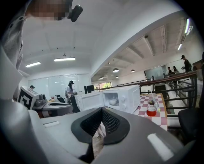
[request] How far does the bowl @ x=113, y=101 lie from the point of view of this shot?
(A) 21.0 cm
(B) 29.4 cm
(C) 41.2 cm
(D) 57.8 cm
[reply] (D) 57.8 cm
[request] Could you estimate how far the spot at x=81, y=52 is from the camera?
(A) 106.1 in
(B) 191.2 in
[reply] (A) 106.1 in
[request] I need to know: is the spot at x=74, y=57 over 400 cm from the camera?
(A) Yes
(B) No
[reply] (B) No
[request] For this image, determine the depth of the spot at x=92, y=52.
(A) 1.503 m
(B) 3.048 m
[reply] (B) 3.048 m
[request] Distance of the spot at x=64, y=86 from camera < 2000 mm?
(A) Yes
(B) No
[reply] (B) No
